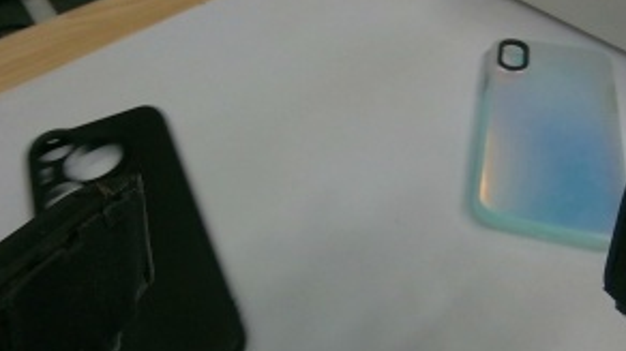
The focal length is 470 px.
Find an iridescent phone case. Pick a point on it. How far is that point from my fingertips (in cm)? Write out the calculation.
Where the fingertips would meet: at (374, 209), depth ~ 11.4 cm
Iridescent phone case: at (547, 187), depth ~ 24.5 cm
Forward = object depth - fingertip depth = 24.5 - 11.4 = 13.1 cm
Right of the fingertips ~ 10.3 cm
Down from the fingertips ~ -0.3 cm
Distance = sqrt(forward**2 + right**2 + down**2) = sqrt(13.1**2 + 10.3**2 + (-0.3)**2) = 16.7 cm
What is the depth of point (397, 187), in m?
0.25
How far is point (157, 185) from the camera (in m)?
0.24
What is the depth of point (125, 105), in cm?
28.9
